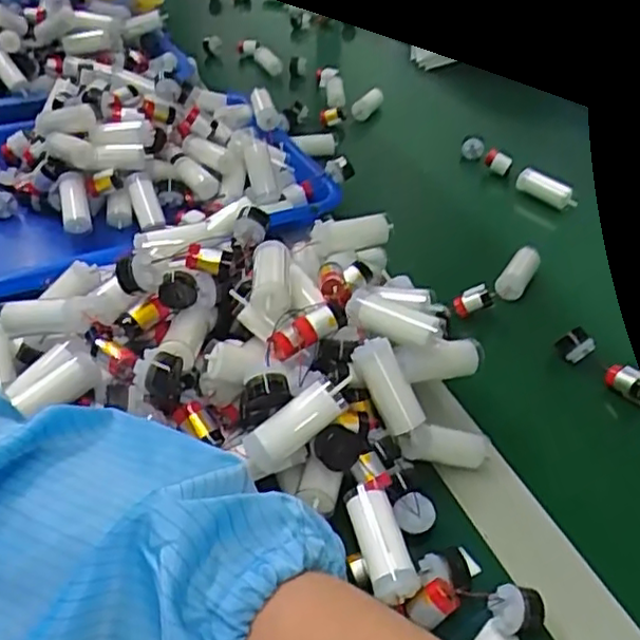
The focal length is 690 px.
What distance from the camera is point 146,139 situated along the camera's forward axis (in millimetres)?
566

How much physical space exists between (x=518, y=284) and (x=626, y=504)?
0.574 feet

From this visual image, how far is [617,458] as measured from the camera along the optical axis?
446 mm

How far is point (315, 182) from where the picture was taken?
1.955ft

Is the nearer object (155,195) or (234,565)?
(234,565)

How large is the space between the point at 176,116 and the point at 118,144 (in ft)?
0.252

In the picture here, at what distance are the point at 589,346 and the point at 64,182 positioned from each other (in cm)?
41.6

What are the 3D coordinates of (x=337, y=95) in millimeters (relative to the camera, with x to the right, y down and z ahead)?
(21, -274, 839)

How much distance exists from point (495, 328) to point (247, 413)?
259mm

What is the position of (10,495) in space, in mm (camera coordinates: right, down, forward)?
(-112, 64, 250)

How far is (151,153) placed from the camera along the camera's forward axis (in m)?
0.578

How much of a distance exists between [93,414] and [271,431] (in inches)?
3.31

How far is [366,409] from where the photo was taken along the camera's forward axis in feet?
1.194

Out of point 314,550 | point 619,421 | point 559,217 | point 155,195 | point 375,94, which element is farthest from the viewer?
point 375,94

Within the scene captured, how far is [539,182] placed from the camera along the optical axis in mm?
648

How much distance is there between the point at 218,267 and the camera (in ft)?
1.272

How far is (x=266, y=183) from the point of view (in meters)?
0.603

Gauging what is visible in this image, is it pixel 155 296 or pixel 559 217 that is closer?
pixel 155 296

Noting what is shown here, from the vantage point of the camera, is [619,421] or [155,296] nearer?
[155,296]

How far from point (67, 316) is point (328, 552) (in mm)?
223

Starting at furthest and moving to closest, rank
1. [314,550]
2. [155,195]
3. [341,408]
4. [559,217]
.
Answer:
[559,217] → [155,195] → [341,408] → [314,550]

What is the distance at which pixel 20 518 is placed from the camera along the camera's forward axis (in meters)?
0.243

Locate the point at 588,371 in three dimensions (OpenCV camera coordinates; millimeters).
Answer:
(187, 36, 478)
